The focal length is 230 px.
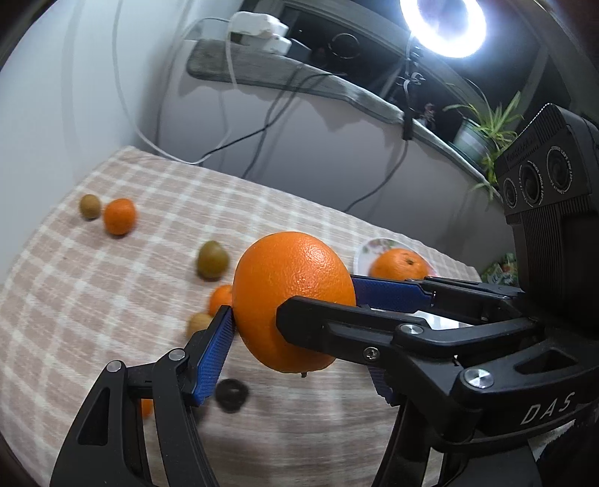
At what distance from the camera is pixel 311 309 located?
2.97 inches

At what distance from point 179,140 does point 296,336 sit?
49.4cm

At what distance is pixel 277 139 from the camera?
16.75 inches

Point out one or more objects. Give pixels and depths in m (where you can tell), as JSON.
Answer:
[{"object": "black ring", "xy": [232, 395]}, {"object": "pale brown fruit", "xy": [198, 324]}, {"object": "small tangerine", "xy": [221, 298], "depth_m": 0.166}, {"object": "large orange", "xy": [294, 285], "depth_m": 0.094}]

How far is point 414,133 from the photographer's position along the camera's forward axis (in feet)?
1.273

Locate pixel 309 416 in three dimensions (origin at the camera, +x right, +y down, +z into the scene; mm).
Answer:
(11, 131, 146)

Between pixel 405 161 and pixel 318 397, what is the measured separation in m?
0.480

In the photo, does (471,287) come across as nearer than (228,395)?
Yes

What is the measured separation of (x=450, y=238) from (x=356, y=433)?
658 mm

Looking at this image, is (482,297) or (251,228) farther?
(251,228)

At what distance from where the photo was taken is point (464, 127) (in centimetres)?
45.8

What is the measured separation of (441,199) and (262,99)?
0.492 metres

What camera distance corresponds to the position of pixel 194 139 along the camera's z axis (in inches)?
16.34

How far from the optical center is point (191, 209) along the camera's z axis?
25.0 centimetres

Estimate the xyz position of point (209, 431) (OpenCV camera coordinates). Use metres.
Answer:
(-0.059, 0.126, 0.114)

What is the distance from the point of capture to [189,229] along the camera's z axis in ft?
0.755

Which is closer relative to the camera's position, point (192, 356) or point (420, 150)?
point (192, 356)

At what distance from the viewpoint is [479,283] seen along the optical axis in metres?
0.102
